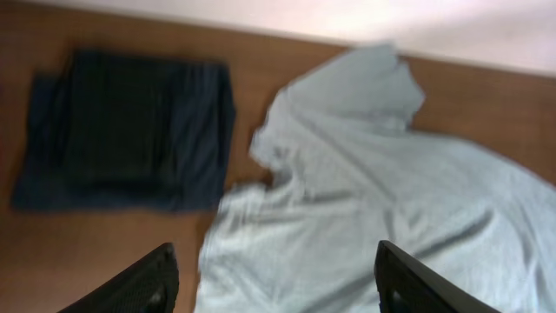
Ranking the cloth at (x=377, y=181) and the dark navy garment by depth, the farther comes out as the cloth.
Edge to edge, the dark navy garment spans 0.304 m.
